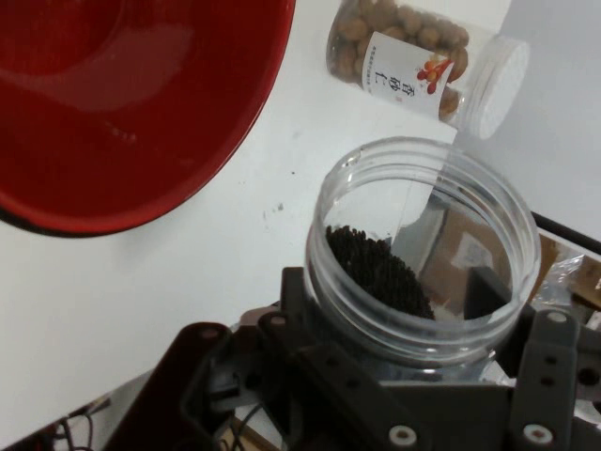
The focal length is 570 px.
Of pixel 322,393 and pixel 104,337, pixel 104,337 is lower.
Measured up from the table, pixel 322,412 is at 0.180 metres.
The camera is 0.207 metres above the table.
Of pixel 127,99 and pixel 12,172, pixel 12,172 is higher.
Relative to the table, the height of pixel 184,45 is 0.025 metres.
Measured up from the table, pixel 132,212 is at 0.059 metres.
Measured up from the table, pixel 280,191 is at 0.000 metres.
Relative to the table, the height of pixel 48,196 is 0.051 metres.
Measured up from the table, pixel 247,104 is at 0.059 metres.
